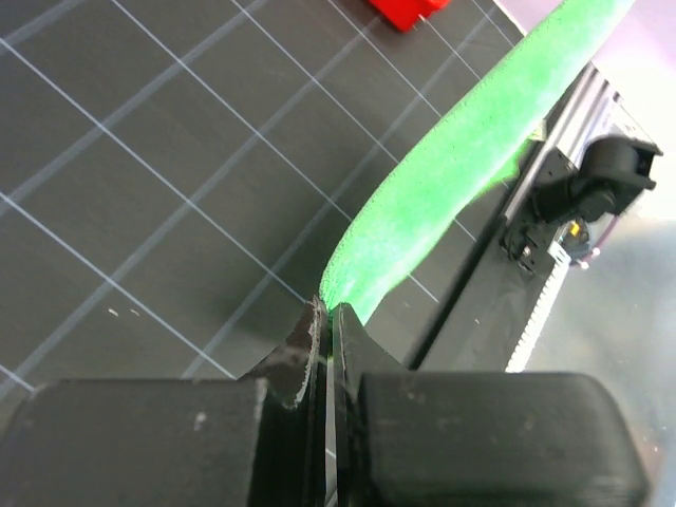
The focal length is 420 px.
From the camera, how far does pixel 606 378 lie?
595mm

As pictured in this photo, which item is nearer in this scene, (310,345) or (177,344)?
(310,345)

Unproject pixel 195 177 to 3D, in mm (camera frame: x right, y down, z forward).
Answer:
(-146, -80, 423)

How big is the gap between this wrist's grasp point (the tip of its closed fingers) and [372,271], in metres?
0.020

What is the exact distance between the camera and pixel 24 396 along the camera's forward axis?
0.339m

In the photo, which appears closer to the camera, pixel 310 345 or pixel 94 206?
pixel 310 345

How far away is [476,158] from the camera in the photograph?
0.575ft

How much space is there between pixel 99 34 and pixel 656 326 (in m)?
0.855

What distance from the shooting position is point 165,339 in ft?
1.269

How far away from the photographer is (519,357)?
21.24 inches

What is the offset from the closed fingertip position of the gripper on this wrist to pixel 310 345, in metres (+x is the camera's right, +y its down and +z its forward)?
(-0.003, 0.003, -0.052)

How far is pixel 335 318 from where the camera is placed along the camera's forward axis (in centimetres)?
12.1

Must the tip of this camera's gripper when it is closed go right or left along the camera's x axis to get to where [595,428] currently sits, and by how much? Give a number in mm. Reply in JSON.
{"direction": "right", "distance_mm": 23}

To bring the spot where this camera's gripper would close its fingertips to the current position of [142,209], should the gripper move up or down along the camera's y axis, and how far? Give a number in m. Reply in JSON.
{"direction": "up", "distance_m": 0.063}

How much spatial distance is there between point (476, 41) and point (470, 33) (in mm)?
16

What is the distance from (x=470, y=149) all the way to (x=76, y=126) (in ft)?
1.245

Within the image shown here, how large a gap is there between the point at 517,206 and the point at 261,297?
379 mm

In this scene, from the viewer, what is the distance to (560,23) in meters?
0.195

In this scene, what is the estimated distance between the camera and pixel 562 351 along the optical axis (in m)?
0.572

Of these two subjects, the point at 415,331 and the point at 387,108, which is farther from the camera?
the point at 387,108

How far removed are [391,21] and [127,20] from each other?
326 mm

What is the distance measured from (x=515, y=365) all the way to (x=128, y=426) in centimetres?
57.6

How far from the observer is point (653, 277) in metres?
0.675

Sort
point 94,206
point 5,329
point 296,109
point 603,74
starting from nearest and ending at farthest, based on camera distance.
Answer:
point 5,329 < point 94,206 < point 296,109 < point 603,74

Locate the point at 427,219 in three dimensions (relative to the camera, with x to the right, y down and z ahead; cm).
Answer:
(3.5, -1.5, 16.4)

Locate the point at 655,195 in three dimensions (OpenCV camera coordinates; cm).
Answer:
(55.0, -10.4, 71.3)

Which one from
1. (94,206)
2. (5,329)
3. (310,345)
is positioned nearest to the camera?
(310,345)
